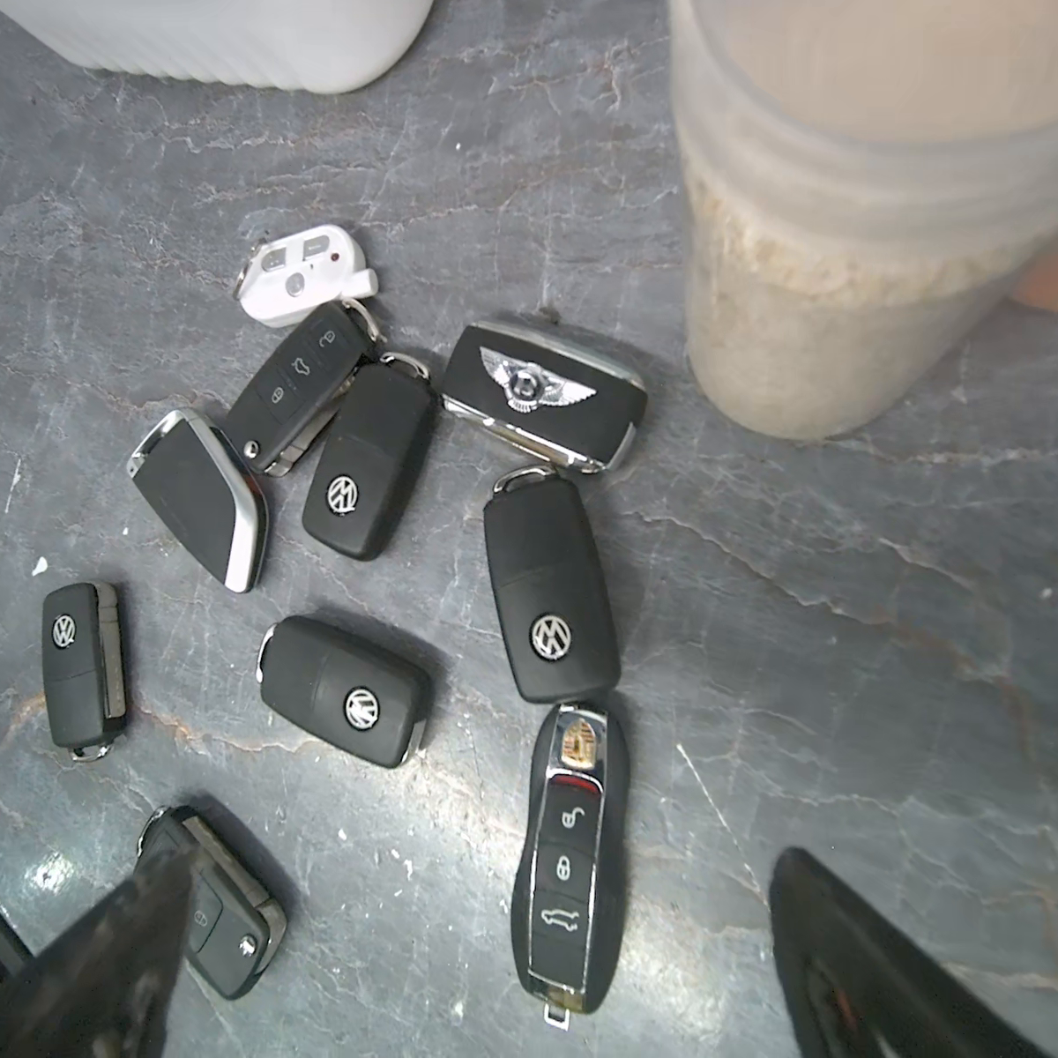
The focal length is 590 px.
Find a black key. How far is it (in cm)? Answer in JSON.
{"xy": [543, 560], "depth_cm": 18.1}
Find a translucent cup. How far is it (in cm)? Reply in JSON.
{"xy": [861, 244], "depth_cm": 7.7}
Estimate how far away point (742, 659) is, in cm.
17.4
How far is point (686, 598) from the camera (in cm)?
18.1
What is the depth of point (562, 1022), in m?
0.182
